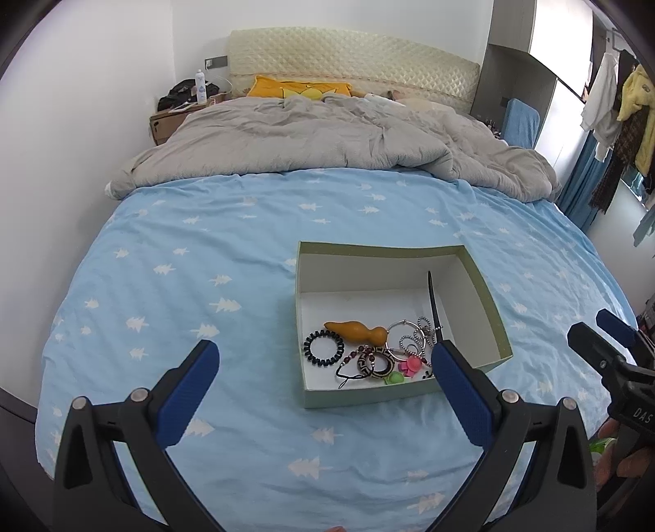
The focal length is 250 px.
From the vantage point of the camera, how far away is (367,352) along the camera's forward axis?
0.32 metres

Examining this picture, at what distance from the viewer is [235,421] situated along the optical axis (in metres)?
0.25

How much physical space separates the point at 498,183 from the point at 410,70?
3.880ft

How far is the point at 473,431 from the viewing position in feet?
0.20

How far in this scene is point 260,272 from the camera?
0.40 metres

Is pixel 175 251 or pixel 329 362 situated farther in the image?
pixel 175 251

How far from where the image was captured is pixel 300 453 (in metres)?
0.23

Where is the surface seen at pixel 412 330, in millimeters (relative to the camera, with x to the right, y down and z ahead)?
(132, 92, 352)

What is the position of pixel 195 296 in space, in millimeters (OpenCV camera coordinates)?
(-202, 43, 360)

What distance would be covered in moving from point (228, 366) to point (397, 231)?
40.0 cm

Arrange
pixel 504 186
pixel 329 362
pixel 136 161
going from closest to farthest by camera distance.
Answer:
pixel 329 362
pixel 136 161
pixel 504 186

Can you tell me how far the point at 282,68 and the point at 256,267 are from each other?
1486 mm

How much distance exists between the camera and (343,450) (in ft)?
0.78

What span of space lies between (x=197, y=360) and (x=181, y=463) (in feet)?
0.84

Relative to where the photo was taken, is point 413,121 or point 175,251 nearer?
point 175,251

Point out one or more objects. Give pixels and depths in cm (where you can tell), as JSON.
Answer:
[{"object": "black strap", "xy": [434, 305]}, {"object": "bottle", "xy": [201, 85], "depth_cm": 100.7}, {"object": "rumpled grey duvet", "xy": [310, 138], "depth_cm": 66.5}, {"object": "blue bed sheet", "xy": [229, 254], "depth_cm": 42.0}, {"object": "orange gourd pendant", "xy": [356, 329], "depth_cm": 32.7}, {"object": "black coil hair tie", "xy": [324, 348]}]

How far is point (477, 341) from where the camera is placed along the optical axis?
28.7cm

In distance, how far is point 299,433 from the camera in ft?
0.81
